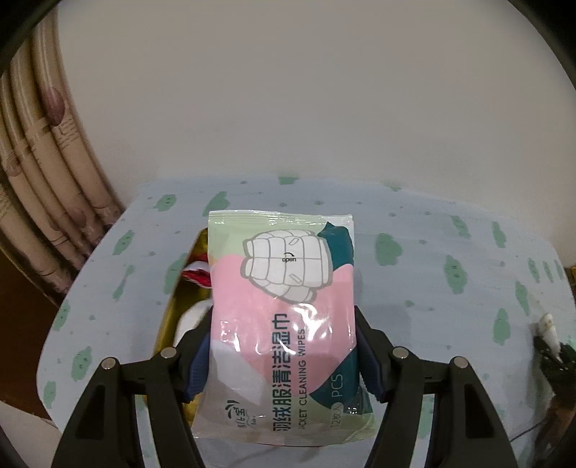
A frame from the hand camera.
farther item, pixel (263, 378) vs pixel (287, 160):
pixel (287, 160)
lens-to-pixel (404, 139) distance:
12in
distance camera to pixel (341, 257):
5in
